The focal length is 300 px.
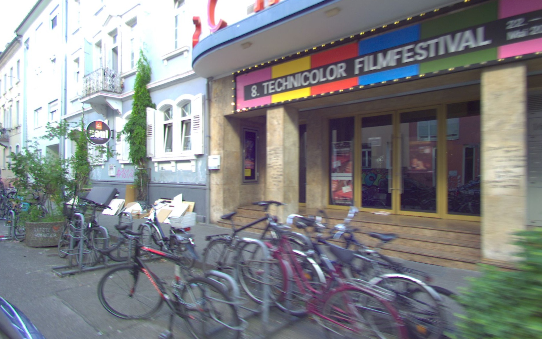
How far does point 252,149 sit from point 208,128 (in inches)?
63.0

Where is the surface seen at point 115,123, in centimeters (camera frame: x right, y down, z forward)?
(-646, -187, 1239)

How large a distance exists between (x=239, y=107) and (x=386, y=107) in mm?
3581

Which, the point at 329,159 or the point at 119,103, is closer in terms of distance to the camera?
the point at 329,159

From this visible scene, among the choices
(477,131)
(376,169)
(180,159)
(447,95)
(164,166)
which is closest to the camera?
(447,95)

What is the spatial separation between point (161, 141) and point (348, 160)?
639 cm

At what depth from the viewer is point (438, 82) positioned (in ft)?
17.9

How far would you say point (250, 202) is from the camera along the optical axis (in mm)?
9135

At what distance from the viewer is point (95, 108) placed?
12.8 m

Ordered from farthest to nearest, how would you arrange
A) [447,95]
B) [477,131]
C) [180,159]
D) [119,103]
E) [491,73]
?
[119,103] > [180,159] > [477,131] > [447,95] > [491,73]

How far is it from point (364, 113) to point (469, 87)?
2.29m

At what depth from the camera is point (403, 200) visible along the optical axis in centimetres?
737

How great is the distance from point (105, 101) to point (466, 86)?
11.9m

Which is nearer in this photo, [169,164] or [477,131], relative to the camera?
[477,131]

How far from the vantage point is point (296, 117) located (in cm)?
734

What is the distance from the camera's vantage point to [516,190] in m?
4.36

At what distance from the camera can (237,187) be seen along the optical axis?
28.1ft

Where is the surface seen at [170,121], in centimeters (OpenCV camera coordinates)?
(-345, -159, 1022)

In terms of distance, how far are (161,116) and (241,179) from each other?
400cm

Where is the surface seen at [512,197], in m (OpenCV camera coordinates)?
(3.38, 0.38, 4.38)

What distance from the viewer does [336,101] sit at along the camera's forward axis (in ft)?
22.5

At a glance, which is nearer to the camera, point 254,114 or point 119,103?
point 254,114

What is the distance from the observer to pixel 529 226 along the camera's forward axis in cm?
424
